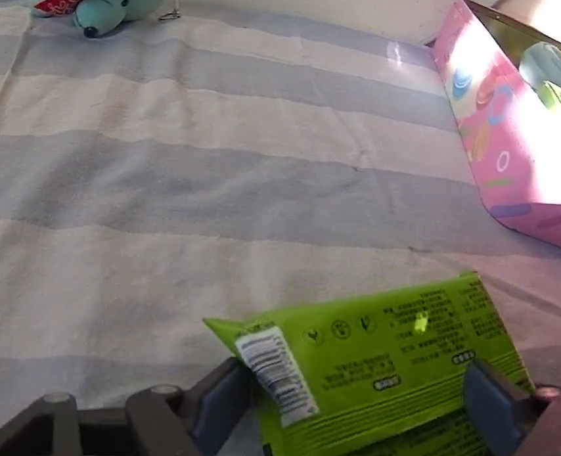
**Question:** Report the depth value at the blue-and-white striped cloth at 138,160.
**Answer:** approximately 22.5 centimeters

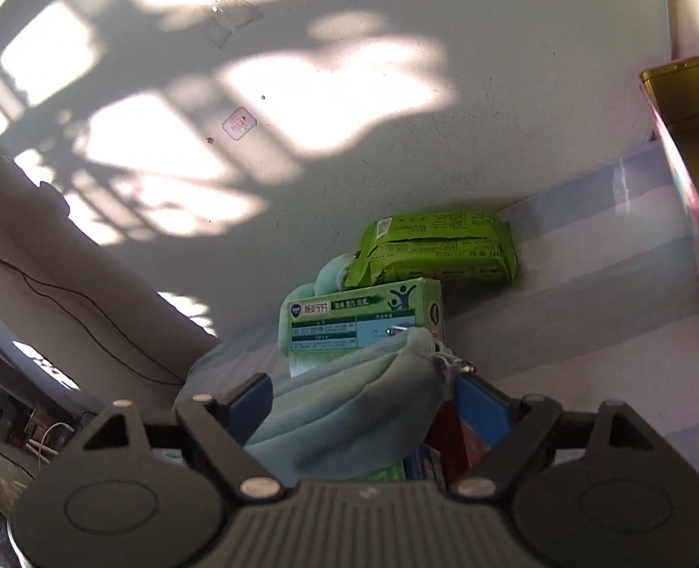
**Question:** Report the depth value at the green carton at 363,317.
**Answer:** approximately 24.0 centimeters

